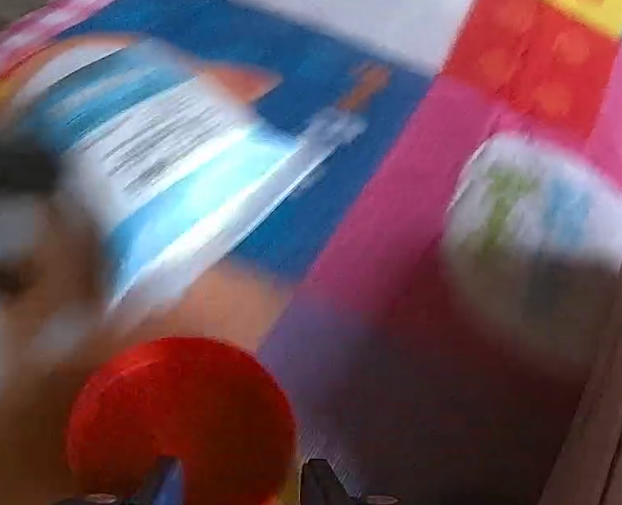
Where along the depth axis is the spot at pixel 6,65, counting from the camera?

Approximately 28.3 centimetres.

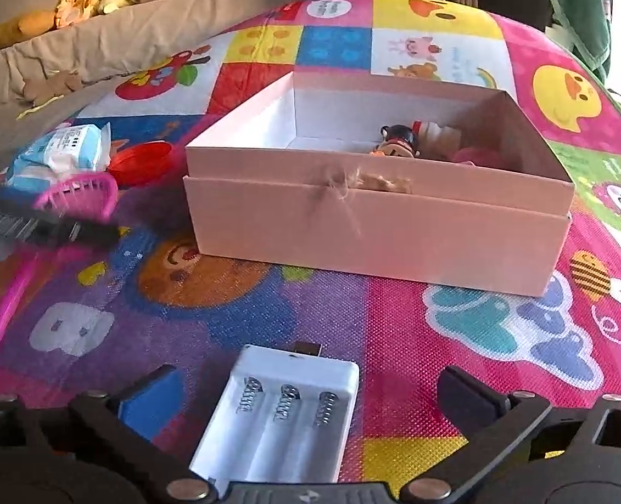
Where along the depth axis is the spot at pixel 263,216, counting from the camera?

Approximately 20.6 centimetres.

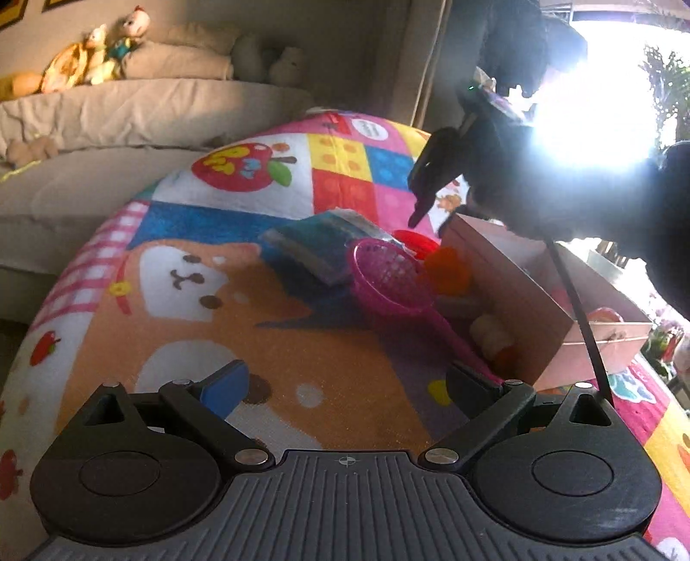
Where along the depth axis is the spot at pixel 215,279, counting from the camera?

Approximately 23.5 centimetres.

